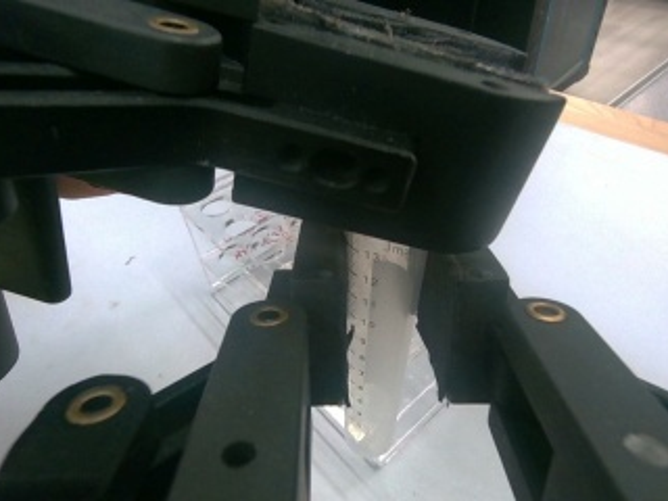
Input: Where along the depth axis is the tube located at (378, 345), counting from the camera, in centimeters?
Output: 10.1
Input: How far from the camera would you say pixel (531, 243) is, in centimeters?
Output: 30.3
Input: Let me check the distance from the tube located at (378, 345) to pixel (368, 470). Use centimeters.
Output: 13.2
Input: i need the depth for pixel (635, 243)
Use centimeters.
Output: 29.5
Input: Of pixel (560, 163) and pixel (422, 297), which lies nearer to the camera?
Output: pixel (422, 297)
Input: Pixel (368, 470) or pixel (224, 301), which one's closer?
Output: pixel (368, 470)
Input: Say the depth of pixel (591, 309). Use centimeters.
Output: 25.9
